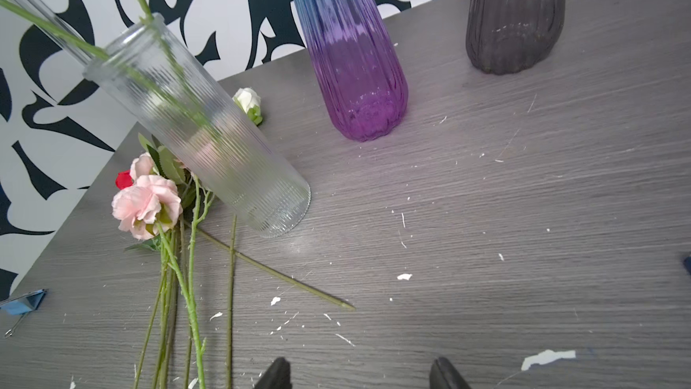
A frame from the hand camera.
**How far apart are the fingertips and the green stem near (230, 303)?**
25.1 cm

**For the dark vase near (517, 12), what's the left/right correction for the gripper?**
Right 16.4 cm

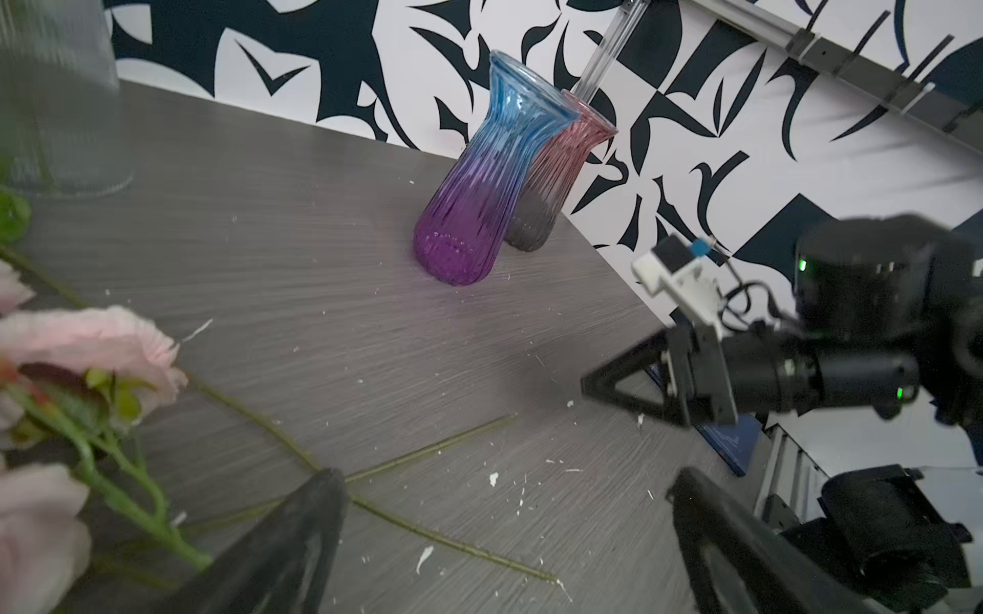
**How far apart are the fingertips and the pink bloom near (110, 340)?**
20.4 cm

